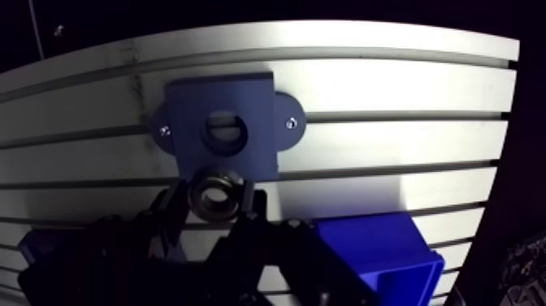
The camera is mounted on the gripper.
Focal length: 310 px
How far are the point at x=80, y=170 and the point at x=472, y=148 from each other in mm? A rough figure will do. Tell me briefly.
They're about 368 mm apart.
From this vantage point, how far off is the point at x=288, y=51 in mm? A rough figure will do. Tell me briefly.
The camera is 216 mm from the point at x=288, y=51.
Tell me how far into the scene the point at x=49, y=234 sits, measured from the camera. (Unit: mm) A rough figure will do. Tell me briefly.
The depth is 281 mm.
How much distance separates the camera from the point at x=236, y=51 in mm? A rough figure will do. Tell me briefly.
Maybe 216 mm.
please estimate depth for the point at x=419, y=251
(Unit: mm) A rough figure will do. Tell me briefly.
It's about 224 mm away.
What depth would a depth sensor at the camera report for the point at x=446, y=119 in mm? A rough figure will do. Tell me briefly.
237 mm.
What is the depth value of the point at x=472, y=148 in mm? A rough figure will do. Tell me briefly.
The depth is 246 mm.
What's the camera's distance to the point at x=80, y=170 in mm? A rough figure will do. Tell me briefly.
Roughly 254 mm.
